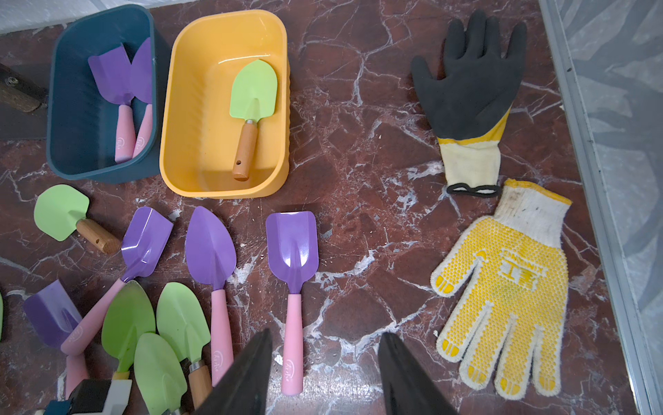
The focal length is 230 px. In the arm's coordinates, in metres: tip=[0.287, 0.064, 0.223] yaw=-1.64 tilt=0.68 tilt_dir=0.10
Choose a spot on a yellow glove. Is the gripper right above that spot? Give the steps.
Yellow glove: at (509, 312)
Spot straight below the gripper: (346, 286)
Offset right in the image ~ 0.193 m
Offset up in the image ~ -0.022 m
Image right, in the arm's axes = (cos(yaw), sin(yaw)) = (cos(-1.64), sin(-1.64)) = (-0.069, -0.998)
Image up, in the arm's axes = (-sin(yaw), cos(yaw)) = (0.998, -0.069)
Move = offset right * image right + offset up * image up = 0.193 * (-0.069, -0.998) + (-0.022) * (0.998, -0.069) = (-0.035, -0.191) m
Target = tip + move = (0.287, 0.064) + (-0.035, -0.191) = (0.252, -0.127) m
Length of the move = sqrt((-0.035)**2 + (-0.191)**2) = 0.194 m
Lined up (within 0.02 m)? 0.194 >= 0.02, so no
